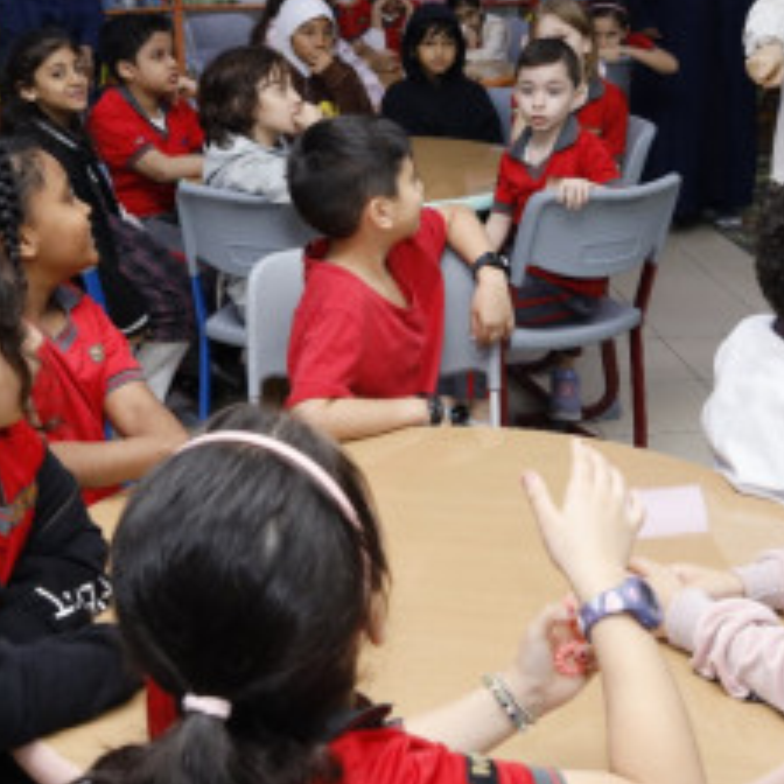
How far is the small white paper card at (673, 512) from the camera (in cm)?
179.0
